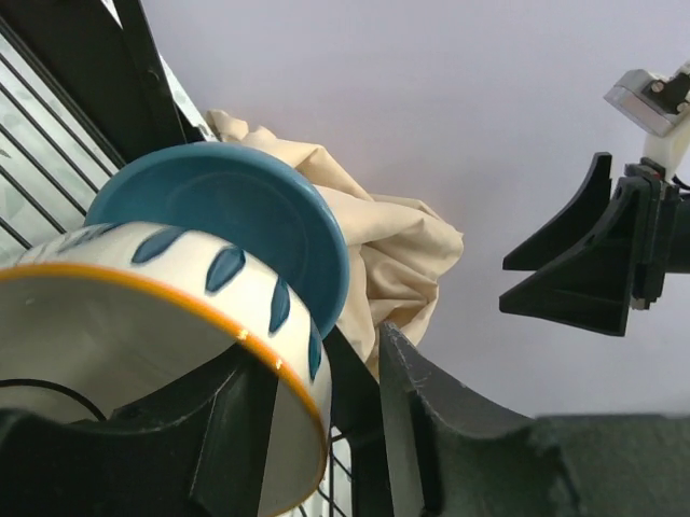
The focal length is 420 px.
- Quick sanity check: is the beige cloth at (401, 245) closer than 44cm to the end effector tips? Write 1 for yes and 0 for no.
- 1
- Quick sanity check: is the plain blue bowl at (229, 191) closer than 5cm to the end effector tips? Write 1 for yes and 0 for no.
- 0
